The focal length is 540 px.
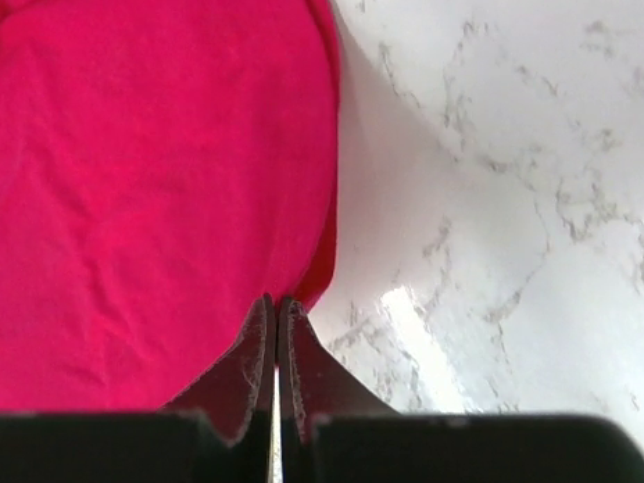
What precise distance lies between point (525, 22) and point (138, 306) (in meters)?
0.221

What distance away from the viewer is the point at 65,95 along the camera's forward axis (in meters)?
0.281

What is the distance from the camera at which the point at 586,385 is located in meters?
0.190

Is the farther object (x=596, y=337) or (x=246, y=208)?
(x=246, y=208)

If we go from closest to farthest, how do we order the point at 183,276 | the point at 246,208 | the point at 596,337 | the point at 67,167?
the point at 596,337, the point at 246,208, the point at 183,276, the point at 67,167

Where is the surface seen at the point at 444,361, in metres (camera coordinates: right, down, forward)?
(0.047, 0.046, 0.212)

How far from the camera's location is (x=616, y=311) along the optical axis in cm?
18.3

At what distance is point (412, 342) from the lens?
0.713 ft

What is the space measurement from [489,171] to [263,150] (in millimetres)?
94

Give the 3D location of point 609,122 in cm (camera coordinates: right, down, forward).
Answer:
(9.1, -3.7, 17.6)

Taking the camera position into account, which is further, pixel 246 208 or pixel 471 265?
pixel 246 208

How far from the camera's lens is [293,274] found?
0.763ft

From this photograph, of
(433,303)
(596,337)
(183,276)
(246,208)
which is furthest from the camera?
(183,276)

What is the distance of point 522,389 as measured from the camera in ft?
0.657

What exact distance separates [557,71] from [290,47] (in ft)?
0.331

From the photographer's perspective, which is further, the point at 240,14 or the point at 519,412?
the point at 240,14

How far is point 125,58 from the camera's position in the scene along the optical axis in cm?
26.0

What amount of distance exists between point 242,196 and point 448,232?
0.093 m

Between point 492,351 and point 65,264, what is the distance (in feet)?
0.776

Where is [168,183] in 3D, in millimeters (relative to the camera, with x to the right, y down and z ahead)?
(-75, -28, 262)

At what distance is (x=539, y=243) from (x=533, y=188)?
19 mm

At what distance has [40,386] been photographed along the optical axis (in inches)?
13.15

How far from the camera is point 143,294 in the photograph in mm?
281
